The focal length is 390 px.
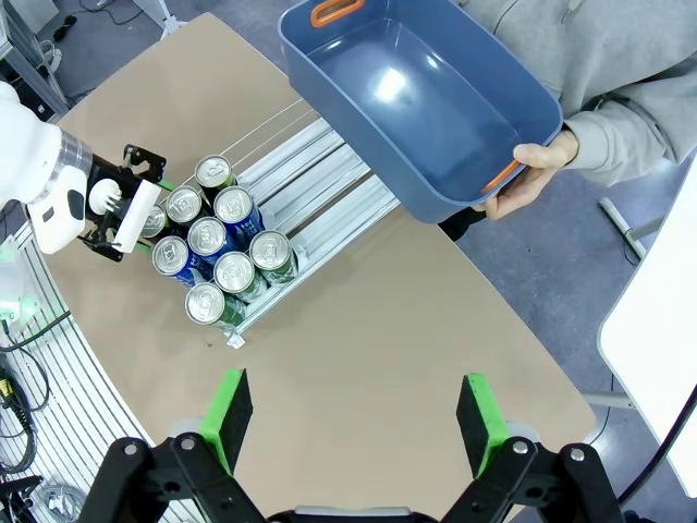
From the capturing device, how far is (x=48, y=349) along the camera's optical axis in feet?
2.254

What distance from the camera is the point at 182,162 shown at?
2.128ft

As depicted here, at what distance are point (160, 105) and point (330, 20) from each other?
0.444m

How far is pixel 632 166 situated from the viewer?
1.379 feet

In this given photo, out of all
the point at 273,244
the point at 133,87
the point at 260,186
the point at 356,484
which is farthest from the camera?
the point at 133,87

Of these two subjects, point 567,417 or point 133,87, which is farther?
point 133,87

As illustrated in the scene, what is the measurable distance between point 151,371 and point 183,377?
0.058 meters

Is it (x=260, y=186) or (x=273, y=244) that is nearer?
(x=273, y=244)

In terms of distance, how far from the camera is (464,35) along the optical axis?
0.395 meters

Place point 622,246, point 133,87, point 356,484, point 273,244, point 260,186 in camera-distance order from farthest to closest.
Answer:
point 622,246, point 133,87, point 260,186, point 356,484, point 273,244

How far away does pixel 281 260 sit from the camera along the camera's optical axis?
18.86 inches

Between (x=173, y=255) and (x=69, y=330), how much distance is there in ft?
1.544

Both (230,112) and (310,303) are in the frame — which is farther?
(230,112)

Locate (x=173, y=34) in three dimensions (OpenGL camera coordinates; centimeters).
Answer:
(-39.8, 53.7, -71.5)

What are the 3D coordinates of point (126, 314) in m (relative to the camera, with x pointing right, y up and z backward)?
(-0.377, -0.073, -0.590)

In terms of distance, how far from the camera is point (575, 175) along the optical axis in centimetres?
168.1

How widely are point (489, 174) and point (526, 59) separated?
0.177 metres

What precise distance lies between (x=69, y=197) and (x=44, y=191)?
0.029 meters

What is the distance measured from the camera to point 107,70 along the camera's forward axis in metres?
1.646

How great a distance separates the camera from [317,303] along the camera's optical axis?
2.000 ft

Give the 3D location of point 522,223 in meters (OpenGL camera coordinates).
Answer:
(0.765, 0.210, -1.619)

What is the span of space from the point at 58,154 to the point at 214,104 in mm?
433

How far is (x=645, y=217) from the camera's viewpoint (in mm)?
1658
